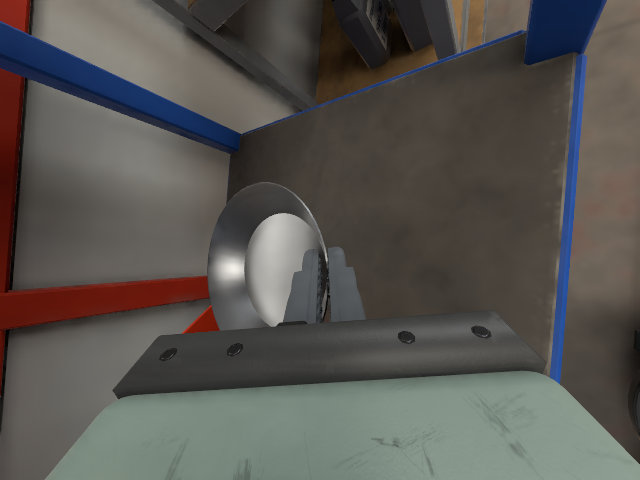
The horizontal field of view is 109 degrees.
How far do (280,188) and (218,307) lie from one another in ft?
0.449

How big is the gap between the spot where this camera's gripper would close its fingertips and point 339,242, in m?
0.128

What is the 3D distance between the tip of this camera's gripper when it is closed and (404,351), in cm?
10.4

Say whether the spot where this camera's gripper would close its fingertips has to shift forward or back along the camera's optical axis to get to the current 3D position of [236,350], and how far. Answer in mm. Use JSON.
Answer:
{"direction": "back", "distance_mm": 95}

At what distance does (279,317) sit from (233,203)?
11.3cm

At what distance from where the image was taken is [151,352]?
71mm

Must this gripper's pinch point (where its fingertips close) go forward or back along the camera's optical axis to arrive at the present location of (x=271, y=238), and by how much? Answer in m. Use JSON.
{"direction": "forward", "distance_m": 0.055}

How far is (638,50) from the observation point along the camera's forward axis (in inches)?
27.47

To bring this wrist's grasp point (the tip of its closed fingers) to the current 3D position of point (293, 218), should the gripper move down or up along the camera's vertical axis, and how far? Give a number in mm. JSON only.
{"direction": "up", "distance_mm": 34}

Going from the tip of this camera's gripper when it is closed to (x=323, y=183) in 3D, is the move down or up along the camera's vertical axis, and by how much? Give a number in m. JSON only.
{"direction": "up", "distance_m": 0.090}

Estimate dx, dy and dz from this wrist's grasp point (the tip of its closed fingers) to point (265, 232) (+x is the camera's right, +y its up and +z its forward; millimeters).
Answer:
(-57, 22, 61)

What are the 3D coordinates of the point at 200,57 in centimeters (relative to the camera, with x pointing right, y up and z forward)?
(-26.0, 39.6, 49.9)

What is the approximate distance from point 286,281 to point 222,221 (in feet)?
0.287

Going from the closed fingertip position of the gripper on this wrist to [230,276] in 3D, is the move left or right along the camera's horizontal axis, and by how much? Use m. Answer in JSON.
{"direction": "left", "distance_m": 0.096}

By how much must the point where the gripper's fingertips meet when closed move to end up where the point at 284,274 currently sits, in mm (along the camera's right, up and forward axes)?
(-35, -16, 44)

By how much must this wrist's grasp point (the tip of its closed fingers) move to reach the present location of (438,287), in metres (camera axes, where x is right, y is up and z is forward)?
(0.109, -0.031, 0.055)

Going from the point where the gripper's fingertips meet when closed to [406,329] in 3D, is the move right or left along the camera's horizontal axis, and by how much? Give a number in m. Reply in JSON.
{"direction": "right", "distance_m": 0.022}

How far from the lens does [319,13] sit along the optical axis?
2.601ft

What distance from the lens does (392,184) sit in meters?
0.250

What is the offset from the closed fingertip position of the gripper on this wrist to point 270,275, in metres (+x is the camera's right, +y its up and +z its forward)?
(-0.050, -0.019, 0.055)
